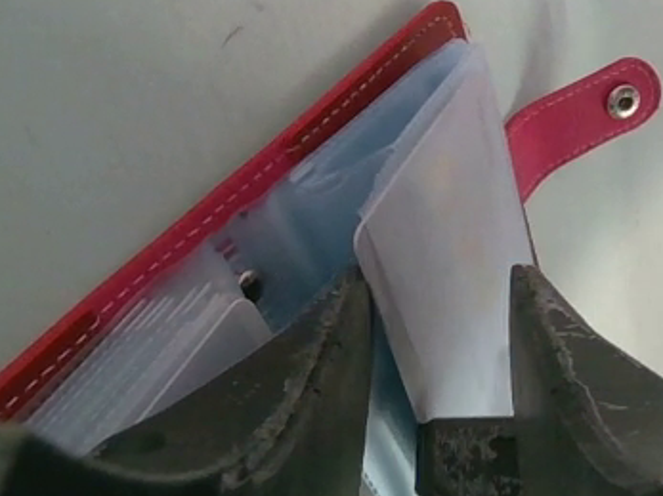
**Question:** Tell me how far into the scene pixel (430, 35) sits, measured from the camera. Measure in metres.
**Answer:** 0.174 metres

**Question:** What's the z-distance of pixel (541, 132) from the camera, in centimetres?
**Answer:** 21.0 centimetres

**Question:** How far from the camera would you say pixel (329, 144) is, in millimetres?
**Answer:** 150 millimetres

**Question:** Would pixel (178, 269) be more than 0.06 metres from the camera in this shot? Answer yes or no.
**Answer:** Yes

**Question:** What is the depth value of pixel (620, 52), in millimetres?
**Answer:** 253 millimetres

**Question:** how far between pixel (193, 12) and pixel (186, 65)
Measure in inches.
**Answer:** 0.3 inches

